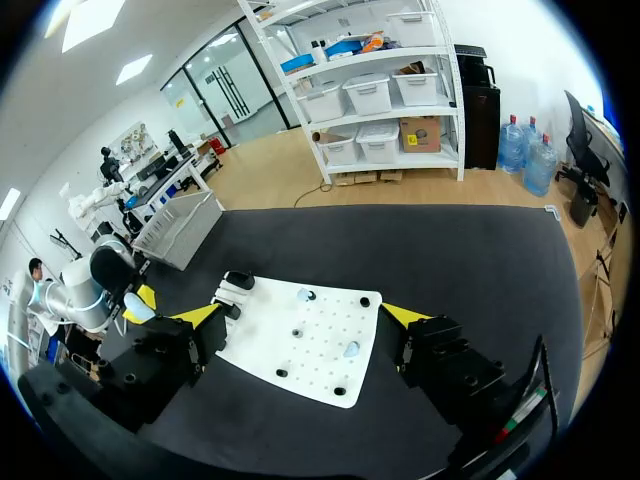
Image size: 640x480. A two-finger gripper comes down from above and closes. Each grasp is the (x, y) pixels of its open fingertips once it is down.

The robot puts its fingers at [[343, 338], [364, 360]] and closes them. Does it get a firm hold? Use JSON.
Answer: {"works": true}

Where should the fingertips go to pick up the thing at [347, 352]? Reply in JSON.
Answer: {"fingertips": [[351, 331], [354, 366]]}

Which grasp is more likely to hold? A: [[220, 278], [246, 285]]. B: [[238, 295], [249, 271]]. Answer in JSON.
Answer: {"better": "B", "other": "finger_hits_object"}

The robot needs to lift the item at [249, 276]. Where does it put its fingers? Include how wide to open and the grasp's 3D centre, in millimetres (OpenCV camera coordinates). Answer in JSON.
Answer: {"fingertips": [[236, 297], [250, 269]], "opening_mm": 58, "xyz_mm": [-115, 89, 359]}

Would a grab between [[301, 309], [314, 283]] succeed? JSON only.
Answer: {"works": true}

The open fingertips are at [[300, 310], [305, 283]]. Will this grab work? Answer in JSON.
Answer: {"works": true}

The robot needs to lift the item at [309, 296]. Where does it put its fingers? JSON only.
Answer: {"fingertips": [[299, 285], [315, 309]]}

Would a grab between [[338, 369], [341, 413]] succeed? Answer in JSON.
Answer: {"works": true}

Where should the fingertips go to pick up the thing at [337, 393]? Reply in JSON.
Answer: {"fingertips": [[340, 378], [340, 404]]}

